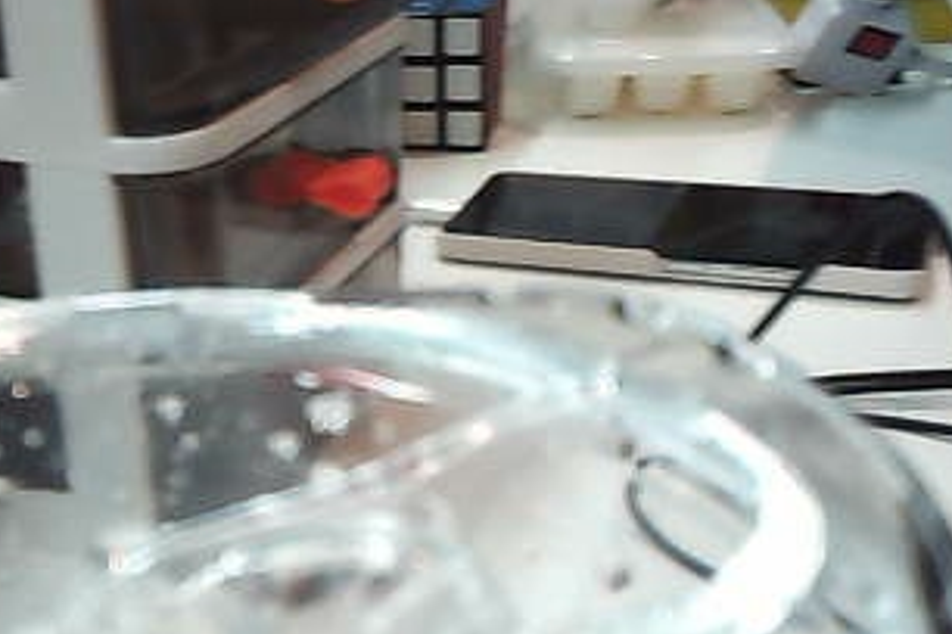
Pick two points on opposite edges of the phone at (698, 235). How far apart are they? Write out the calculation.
Real span ≈ 16.2 cm
Edge pixels: (447, 221), (928, 248)
Span in the image = sqrt((928 - 447)^2 + (248 - 221)^2) = 482 px
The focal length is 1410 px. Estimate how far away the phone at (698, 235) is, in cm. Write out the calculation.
Distance = focal length * real span / span in the image = 1410 * 16.2 / 482 = 47.4 cm
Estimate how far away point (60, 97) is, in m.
0.282
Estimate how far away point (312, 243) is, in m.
0.343
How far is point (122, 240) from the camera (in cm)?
29.4
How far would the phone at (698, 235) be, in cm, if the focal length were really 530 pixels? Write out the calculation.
Distance = focal length * real span / span in the image = 530 * 16.2 / 482 = 17.8 cm
